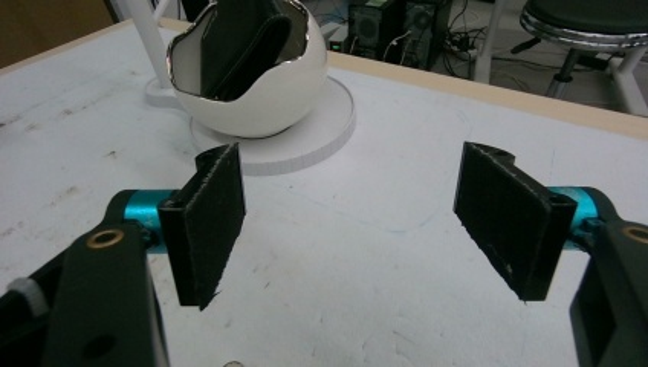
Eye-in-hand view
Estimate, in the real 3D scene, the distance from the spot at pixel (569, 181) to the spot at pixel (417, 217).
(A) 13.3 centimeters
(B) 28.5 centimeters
(A)

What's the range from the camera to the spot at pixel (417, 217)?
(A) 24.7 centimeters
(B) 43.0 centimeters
(A)

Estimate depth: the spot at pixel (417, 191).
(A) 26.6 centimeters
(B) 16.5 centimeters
(A)

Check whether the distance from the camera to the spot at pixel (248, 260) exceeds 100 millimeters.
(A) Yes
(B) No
(A)

